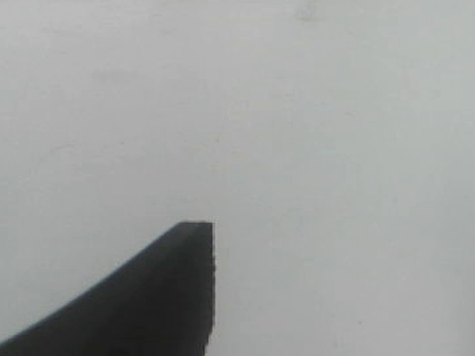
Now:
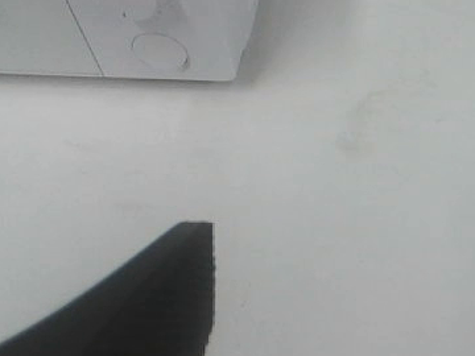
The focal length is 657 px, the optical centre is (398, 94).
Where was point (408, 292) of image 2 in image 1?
[363, 124]
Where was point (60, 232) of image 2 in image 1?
[46, 99]
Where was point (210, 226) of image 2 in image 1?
on the gripper
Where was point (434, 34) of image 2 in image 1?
out of view
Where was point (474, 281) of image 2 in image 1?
[421, 112]
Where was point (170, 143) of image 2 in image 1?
[142, 25]
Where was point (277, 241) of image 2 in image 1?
[245, 95]
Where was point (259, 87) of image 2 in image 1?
out of view
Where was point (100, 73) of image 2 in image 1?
out of view
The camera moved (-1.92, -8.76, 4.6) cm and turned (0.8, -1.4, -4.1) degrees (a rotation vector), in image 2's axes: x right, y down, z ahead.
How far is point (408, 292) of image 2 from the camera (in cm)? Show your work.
Match in image 1: (363, 124)
Lens distortion: small
With the camera's turn undone = (363, 124) rotated by (-0.8, 1.4, 4.1) degrees = (377, 131)
Parallax in y = 131 - 292 = -161 px
Pixels from centre = 131 - 94 = 37 px
Depth = (focal length * move down - pixels from centre * move ahead) / parallax = (657 * (-8.76) - 37 * 4.6) / (-161) = (-5755.32 - 170.2) / (-161) = -5925.52 / (-161) = 36.8 cm
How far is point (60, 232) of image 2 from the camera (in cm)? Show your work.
Match in image 1: (46, 99)
Lens distortion: small
With the camera's turn undone = (46, 99) rotated by (-0.8, 1.4, 4.1) degrees = (67, 84)
Parallax in y = 84 - 232 = -148 px
Pixels from centre = 84 - 94 = -10 px
Depth = (focal length * move down - pixels from centre * move ahead) / parallax = (657 * (-8.76) - (-10) * 4.6) / (-148) = (-5755.32 - (-46)) / (-148) = -5709.32 / (-148) = 38.6 cm
